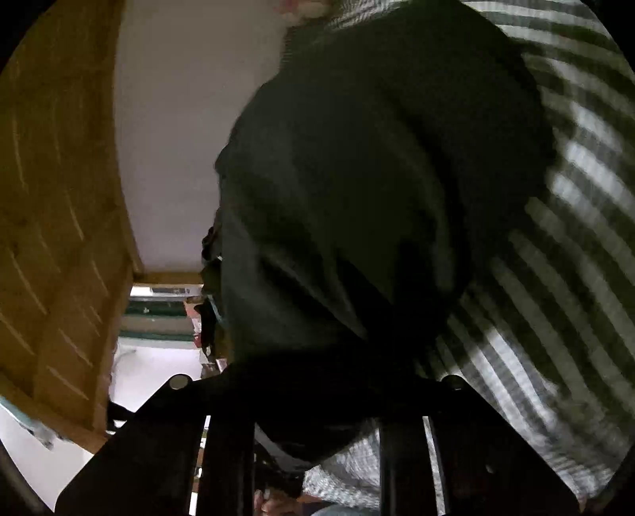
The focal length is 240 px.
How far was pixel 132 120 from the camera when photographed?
768 mm

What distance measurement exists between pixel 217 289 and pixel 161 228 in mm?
845

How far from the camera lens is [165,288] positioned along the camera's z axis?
4.603ft

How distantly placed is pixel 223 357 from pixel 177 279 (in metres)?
0.628

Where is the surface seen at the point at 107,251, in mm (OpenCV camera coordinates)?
(-1105, -37, 942)

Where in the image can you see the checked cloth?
(556, 278)

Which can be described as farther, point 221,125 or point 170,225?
point 170,225

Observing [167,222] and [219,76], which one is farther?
[167,222]

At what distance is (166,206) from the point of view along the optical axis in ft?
3.679

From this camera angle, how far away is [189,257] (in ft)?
4.527

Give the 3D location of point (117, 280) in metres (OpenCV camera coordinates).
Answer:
(-1.124, 0.125, 1.043)

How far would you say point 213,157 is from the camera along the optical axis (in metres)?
1.023

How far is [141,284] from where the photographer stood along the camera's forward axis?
129.5 centimetres

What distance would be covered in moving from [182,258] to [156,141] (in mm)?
750

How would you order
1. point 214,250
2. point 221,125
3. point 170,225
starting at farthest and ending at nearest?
1. point 170,225
2. point 221,125
3. point 214,250

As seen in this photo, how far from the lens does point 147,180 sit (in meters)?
0.991

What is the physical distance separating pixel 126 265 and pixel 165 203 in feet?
1.638

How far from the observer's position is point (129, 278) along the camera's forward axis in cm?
121.3
